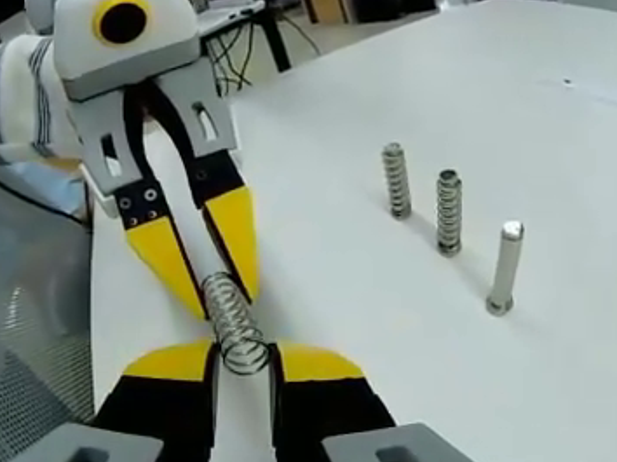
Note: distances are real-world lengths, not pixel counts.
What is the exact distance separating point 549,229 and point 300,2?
5.962 meters

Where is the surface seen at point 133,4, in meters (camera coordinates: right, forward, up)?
(-0.073, 0.126, 0.099)

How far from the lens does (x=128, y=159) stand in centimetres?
15.7

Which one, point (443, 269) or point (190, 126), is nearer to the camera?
point (190, 126)

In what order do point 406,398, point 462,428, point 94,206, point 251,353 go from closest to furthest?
point 251,353, point 462,428, point 406,398, point 94,206

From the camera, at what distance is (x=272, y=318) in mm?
233

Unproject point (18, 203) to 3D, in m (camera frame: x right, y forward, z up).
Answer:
(-0.305, 0.304, 0.021)

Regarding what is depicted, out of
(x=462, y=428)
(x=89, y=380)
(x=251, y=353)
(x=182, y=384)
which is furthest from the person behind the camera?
(x=89, y=380)

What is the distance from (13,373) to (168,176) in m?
0.310

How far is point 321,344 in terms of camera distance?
0.210 metres

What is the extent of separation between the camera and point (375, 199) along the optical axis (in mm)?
302

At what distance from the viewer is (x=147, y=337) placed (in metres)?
0.239

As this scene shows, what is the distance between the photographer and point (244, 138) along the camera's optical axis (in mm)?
472

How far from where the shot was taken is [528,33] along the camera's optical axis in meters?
0.542

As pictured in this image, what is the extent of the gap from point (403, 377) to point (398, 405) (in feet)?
0.053

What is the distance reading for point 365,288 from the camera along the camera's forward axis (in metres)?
0.234

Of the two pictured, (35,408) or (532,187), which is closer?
(35,408)

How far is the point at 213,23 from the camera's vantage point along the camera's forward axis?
565mm

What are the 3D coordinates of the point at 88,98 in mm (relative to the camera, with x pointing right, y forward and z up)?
(-114, 160, 68)

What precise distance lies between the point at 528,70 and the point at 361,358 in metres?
0.462

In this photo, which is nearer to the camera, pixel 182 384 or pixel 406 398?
pixel 182 384

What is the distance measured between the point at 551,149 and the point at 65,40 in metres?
0.375

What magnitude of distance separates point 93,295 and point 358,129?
12.86 inches
